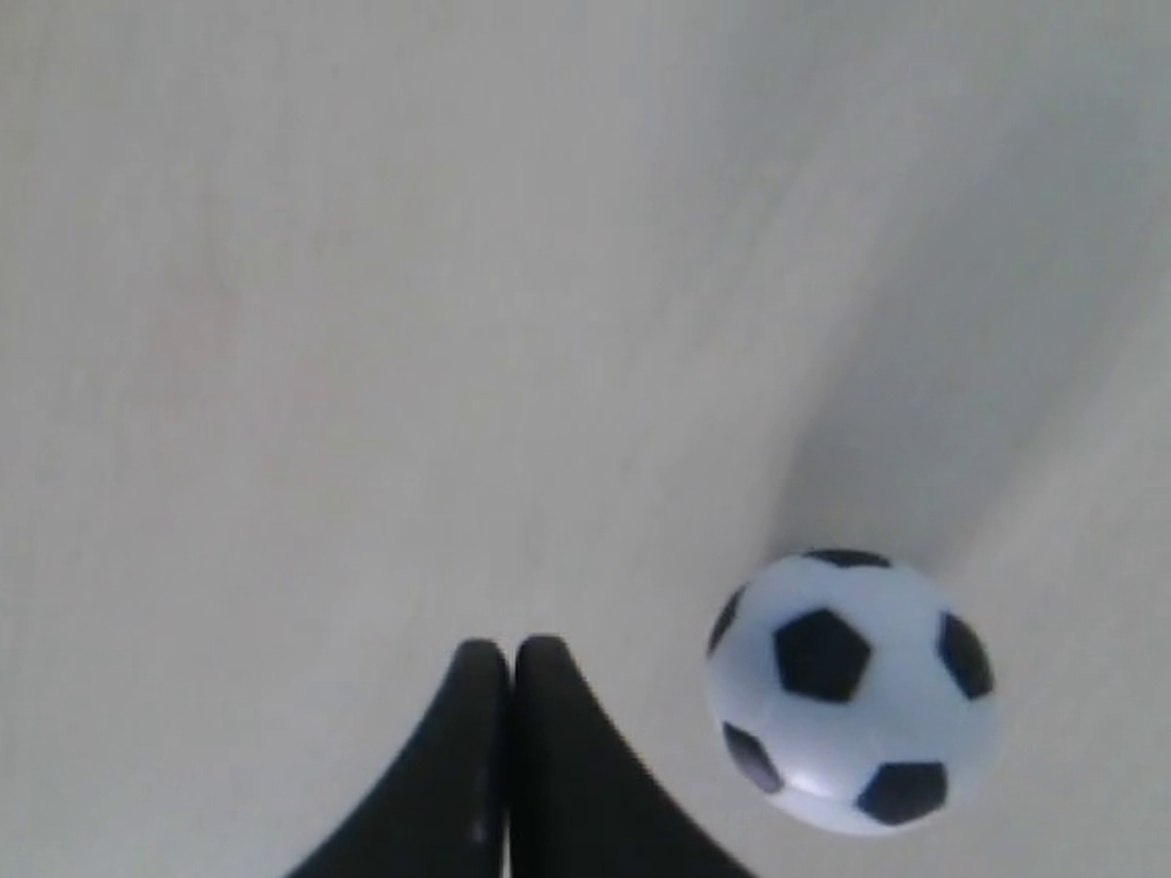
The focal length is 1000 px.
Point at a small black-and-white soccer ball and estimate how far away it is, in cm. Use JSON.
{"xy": [853, 690], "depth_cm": 11.4}
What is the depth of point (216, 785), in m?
0.16
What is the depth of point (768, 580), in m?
0.13
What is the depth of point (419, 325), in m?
0.14
